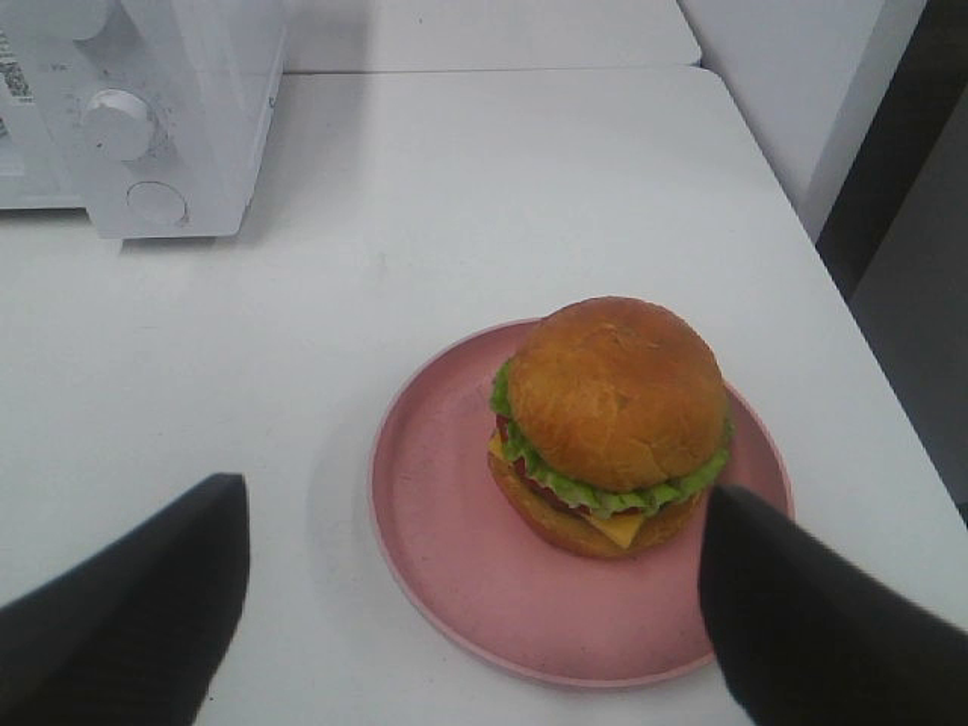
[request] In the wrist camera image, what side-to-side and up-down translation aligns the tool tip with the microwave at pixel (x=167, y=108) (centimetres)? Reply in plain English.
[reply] Shift 17.5 cm left and 3.8 cm up.
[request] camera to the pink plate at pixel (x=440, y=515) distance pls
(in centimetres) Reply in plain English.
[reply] It's roughly 37.7 cm from the lens.
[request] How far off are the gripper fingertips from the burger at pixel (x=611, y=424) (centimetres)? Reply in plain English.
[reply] The gap is 20.1 cm.
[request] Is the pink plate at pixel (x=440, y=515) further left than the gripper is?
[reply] yes
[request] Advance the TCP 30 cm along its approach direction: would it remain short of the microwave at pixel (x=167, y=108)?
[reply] yes
